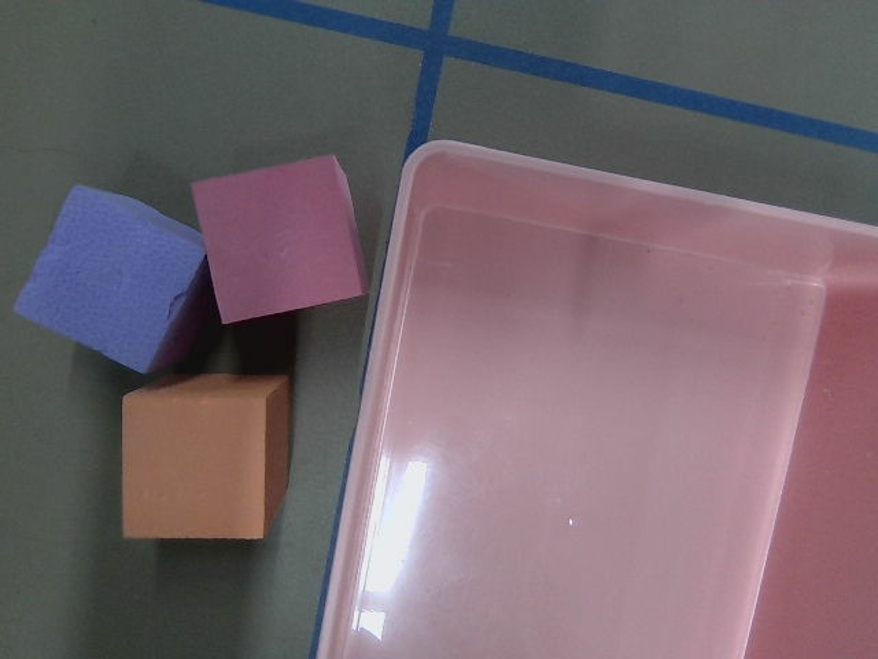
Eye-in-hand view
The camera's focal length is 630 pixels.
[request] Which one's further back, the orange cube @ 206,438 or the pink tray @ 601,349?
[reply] pink tray
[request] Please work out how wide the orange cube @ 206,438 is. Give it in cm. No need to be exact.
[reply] 7
